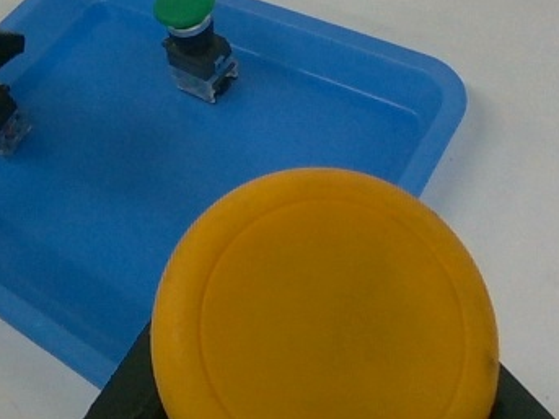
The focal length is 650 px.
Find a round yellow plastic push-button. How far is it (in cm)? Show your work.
Pixel: (328, 354)
Endpoints: (152, 347), (496, 347)
Span in the image = 496 - 152 = 344 px
Real span ~ 3.8 cm
Depth = focal length * real span / span in the image = 650 * 3.8 / 344 = 7.2 cm
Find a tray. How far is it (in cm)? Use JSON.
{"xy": [59, 232], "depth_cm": 39.9}
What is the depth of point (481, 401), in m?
0.069
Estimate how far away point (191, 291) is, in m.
0.072
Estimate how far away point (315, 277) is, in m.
0.072
